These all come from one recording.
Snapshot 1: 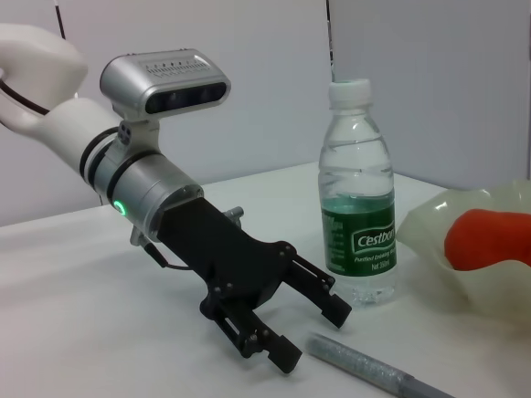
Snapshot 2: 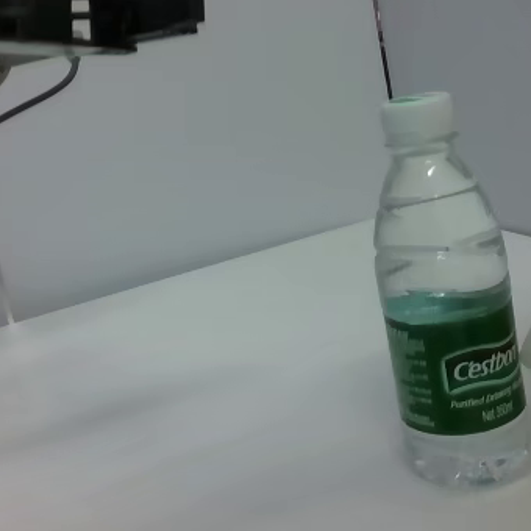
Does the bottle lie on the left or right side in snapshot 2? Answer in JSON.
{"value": "right"}
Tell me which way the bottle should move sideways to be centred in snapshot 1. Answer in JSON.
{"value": "left"}
